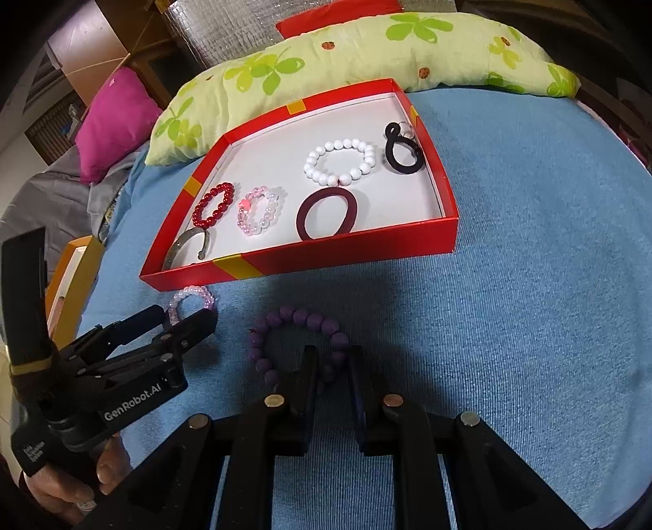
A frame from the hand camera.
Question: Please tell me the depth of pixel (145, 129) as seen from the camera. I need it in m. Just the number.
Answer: 0.501

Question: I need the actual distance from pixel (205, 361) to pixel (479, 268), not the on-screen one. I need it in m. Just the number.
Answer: 0.187

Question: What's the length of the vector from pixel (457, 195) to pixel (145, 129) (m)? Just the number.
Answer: 0.867

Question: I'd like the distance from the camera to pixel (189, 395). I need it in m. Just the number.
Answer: 0.149

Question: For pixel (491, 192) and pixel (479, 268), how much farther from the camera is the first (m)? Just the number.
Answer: 0.021

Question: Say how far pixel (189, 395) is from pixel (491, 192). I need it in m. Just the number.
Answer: 0.264

